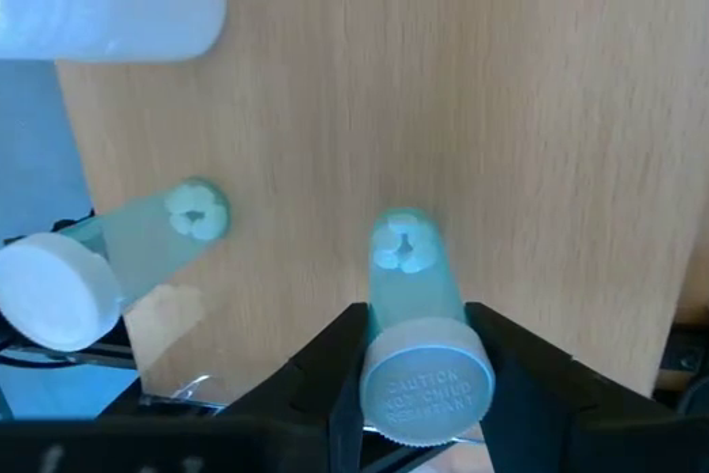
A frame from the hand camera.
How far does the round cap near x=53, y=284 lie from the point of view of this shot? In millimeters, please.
93mm
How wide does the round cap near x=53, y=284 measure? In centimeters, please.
2.6cm
